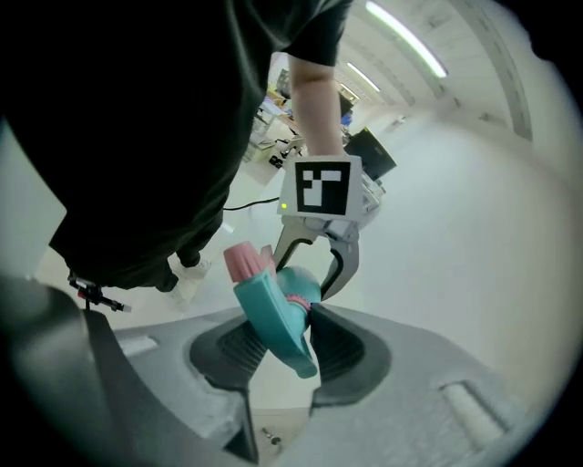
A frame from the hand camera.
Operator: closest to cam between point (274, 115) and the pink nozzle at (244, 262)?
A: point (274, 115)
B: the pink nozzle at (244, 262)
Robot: B
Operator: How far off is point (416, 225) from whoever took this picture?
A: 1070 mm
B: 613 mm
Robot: A
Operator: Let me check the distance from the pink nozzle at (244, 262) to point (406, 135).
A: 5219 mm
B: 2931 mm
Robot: B
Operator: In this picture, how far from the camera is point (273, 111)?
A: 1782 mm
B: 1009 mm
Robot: B
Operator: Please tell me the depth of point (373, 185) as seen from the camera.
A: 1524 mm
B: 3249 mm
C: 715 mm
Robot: A
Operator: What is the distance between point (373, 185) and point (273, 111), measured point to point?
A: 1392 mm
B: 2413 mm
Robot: A
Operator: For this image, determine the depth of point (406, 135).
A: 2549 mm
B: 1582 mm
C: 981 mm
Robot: B
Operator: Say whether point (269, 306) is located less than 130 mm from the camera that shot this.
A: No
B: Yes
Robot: B
